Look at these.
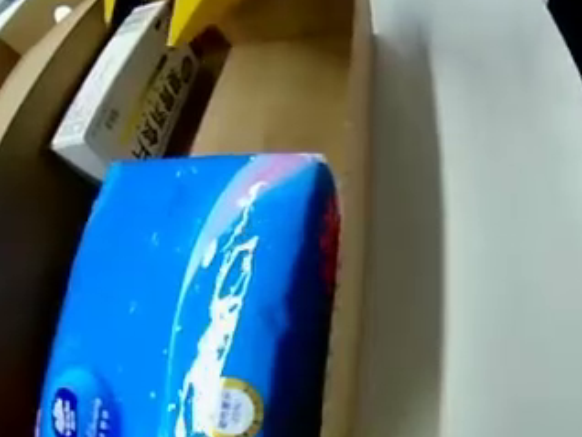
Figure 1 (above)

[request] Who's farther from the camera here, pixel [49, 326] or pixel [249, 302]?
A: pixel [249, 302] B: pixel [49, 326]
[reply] B
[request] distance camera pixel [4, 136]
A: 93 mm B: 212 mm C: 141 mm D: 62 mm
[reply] C
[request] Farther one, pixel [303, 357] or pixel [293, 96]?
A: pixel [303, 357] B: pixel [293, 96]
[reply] B
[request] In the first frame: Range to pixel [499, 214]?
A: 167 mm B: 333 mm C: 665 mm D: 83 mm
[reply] A
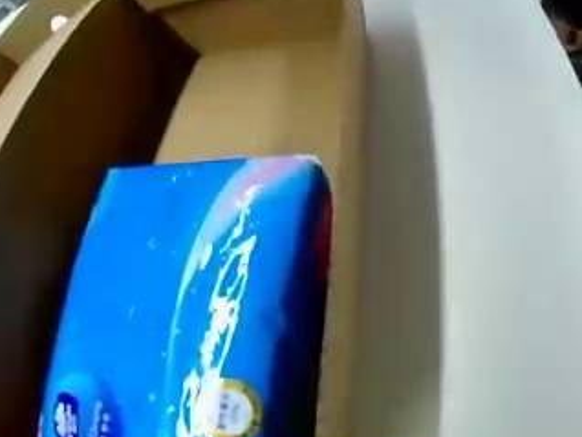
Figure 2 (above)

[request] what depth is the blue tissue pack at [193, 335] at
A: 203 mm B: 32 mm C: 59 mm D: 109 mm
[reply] D
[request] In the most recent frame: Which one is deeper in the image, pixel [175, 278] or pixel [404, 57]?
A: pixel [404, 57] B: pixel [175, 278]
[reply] A
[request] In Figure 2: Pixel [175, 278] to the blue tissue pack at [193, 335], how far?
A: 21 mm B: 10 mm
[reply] A
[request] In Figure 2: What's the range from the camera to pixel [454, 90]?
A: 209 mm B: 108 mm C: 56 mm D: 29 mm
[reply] A
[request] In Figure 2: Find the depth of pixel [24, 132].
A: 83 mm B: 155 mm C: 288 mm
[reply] B
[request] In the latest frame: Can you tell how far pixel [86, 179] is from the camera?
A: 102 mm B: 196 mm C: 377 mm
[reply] B
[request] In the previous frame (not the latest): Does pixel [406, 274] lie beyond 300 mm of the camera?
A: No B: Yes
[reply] A
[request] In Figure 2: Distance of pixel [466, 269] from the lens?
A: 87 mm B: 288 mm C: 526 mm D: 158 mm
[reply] D
